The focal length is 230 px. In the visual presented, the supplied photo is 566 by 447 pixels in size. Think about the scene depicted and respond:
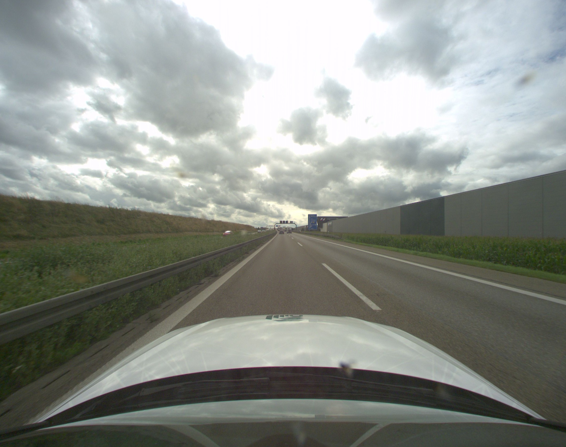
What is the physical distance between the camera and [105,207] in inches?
1402

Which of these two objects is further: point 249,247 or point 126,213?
point 126,213

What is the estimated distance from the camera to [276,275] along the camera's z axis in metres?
7.71

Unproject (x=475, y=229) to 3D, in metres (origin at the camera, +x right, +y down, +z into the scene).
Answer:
(56.54, 1.68, 67.21)

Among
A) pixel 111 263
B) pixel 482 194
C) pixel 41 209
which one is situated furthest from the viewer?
pixel 482 194

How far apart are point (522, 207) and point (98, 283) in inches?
3088

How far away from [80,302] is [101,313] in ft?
1.14

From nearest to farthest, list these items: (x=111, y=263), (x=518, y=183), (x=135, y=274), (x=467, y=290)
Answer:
(x=135, y=274) → (x=111, y=263) → (x=467, y=290) → (x=518, y=183)

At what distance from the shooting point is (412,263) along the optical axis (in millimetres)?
9916

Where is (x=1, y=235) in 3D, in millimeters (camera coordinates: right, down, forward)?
(-22923, 954, 18285)

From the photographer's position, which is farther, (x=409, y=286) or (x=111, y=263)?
(x=409, y=286)

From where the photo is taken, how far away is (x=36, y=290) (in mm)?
2786

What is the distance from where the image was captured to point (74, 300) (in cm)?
294

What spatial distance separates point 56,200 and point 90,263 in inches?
1386

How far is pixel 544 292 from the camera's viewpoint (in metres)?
5.31

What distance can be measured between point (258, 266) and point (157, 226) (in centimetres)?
4073

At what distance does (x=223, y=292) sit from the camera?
566 centimetres

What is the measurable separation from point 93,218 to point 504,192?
87518 millimetres

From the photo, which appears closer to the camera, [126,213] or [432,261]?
[432,261]

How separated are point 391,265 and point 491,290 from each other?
3942mm

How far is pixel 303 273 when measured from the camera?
784cm

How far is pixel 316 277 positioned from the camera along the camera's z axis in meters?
7.29

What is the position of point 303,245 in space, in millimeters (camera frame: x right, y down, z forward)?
(2082, 2176, 22920)
